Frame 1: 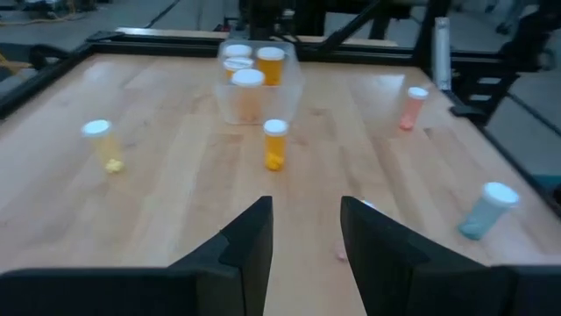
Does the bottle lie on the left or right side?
right

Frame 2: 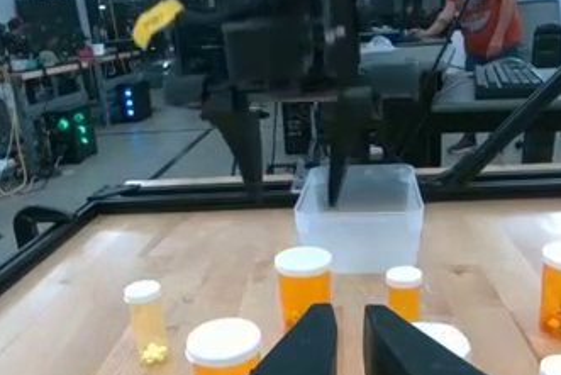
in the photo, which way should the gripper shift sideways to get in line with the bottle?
left

